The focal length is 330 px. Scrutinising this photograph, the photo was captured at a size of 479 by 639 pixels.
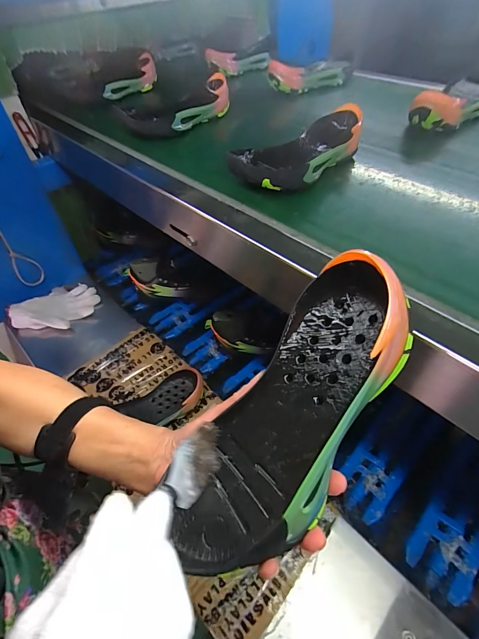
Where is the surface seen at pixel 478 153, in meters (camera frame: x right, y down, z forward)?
(0.358, -0.248, 0.493)

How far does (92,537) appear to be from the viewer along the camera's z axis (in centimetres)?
17.7

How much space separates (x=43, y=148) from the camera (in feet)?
2.382

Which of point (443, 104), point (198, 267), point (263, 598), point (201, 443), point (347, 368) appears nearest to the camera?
point (347, 368)

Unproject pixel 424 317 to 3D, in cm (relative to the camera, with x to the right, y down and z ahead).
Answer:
(16.4, -0.2, 29.2)

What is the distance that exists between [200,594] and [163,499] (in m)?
0.376

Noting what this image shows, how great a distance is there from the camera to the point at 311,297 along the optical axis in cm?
25.0

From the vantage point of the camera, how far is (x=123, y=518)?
0.190m

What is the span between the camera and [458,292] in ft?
1.034

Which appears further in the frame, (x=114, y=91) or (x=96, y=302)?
(x=96, y=302)

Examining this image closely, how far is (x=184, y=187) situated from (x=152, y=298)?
1.456ft

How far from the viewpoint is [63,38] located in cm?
64.0

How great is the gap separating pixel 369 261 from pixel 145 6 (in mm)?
917

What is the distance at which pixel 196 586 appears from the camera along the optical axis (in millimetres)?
471

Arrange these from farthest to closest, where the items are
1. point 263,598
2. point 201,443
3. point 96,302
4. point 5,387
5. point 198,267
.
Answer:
point 198,267 > point 96,302 > point 263,598 > point 5,387 > point 201,443

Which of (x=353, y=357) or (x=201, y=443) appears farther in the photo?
(x=201, y=443)

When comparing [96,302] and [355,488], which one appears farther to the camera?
[96,302]

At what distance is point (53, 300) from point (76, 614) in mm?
810

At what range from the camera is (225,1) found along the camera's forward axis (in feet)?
2.752

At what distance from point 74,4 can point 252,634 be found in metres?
1.090

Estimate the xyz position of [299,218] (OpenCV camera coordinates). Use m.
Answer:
(0.075, -0.126, 0.411)

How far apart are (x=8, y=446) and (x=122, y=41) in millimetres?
989

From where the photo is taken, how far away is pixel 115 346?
755 millimetres
